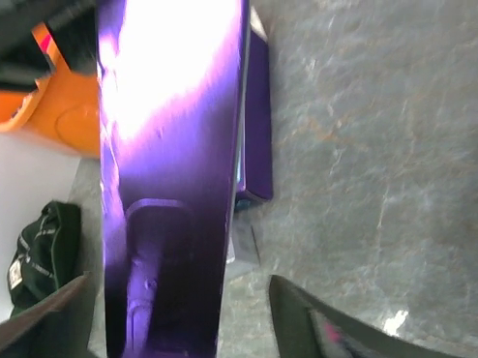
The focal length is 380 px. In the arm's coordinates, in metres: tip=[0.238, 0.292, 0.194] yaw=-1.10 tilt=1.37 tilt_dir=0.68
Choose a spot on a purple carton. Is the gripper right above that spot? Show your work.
Purple carton: at (172, 57)
Spot straight below the gripper: (366, 332)
Gap right in the image ≈ 0.050 m (measured in the arm's xy plane; from this camera angle, the point appears left of the landing spot)
Gap up in the image ≈ 0.042 m
Image right, in the arm's axes = (cos(yaw), sin(yaw)) = (cos(-1.10), sin(-1.10)) = (0.454, -0.891)
Image up, in the arm's axes = (-sin(yaw), cos(yaw)) = (0.891, 0.454)
Move = gap right × image right + gap up × image up = 0.050 × (0.454, -0.891) + 0.042 × (0.891, 0.454) = (0.060, -0.025) m
Target = tip + move = (0.238, 0.292) + (0.060, -0.025) = (0.298, 0.267) m
Length of the move = √(0.060² + (-0.025)²) = 0.065 m
Lined up (within 0.02 m)? 0.065 ≥ 0.02, so no
